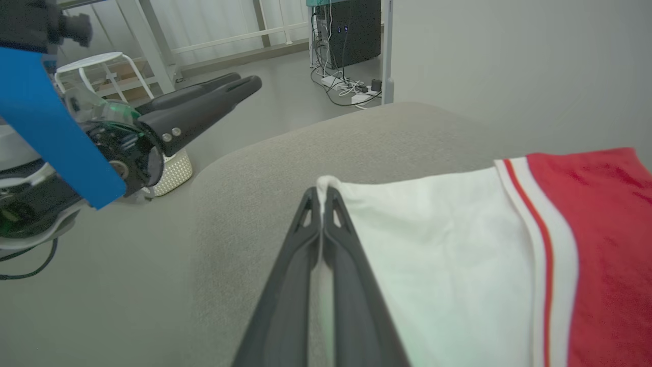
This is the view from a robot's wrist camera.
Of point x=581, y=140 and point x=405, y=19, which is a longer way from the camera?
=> point x=405, y=19
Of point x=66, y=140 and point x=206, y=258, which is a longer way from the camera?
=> point x=206, y=258
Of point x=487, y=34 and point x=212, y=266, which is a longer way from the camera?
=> point x=487, y=34
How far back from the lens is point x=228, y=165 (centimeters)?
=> about 37.4 centimeters
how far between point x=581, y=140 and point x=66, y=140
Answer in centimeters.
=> about 74.4 centimeters
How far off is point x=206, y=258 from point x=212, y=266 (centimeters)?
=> about 1.3 centimeters
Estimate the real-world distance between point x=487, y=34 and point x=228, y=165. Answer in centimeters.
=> about 67.2 centimeters
